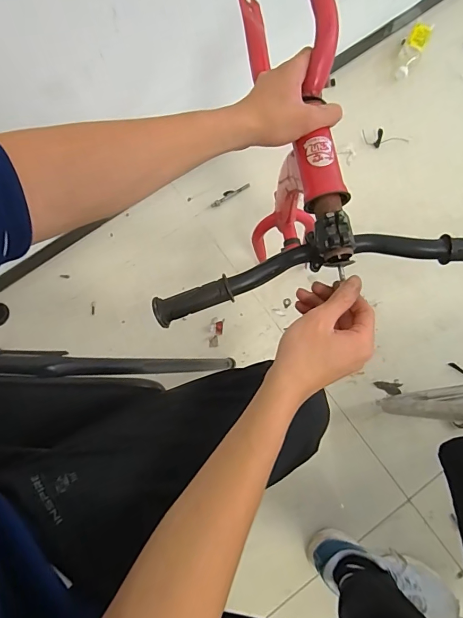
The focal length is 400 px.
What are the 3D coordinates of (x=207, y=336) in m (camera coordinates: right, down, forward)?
(-0.054, 0.063, 0.941)

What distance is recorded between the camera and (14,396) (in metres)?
0.52

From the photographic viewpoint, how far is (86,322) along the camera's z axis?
96.3 centimetres

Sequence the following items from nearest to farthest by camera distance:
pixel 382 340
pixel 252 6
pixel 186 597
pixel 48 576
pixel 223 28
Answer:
pixel 186 597, pixel 48 576, pixel 252 6, pixel 223 28, pixel 382 340

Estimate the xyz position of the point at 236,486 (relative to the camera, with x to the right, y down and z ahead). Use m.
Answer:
(0.004, 0.135, 0.312)

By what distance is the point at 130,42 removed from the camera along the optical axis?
677 millimetres

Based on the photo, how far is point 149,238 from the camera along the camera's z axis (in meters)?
1.00

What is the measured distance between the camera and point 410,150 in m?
0.99

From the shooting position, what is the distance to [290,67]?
40.1 cm

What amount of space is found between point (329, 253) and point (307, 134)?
0.13 m

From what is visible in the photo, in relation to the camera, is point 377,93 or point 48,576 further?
point 377,93

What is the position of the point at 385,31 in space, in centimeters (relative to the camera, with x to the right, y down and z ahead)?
(41.8, -75.3, 105.3)

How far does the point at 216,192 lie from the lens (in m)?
1.01

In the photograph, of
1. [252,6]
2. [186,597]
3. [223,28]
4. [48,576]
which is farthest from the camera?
[223,28]

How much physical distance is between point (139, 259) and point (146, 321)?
0.16 m

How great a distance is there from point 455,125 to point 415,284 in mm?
445

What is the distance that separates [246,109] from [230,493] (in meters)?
0.34

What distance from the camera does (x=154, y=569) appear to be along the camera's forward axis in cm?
29.5

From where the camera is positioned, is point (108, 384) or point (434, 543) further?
point (434, 543)

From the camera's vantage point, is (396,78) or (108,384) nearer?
(108,384)

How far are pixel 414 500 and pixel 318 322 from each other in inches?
27.28

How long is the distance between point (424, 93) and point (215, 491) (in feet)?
3.67

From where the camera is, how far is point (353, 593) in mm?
603
